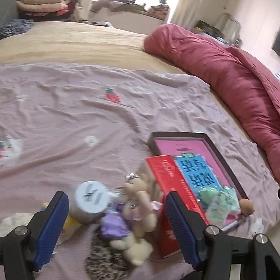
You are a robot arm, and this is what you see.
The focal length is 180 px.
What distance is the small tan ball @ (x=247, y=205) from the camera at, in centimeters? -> 40.5 centimeters
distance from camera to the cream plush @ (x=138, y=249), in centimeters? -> 25.2 centimeters
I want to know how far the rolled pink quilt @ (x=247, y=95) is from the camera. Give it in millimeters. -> 801 millimeters
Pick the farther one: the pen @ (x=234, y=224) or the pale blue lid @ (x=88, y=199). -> the pen
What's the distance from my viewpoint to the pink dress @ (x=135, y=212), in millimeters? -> 275 millimeters
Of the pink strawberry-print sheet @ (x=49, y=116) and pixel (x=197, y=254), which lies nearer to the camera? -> pixel (x=197, y=254)
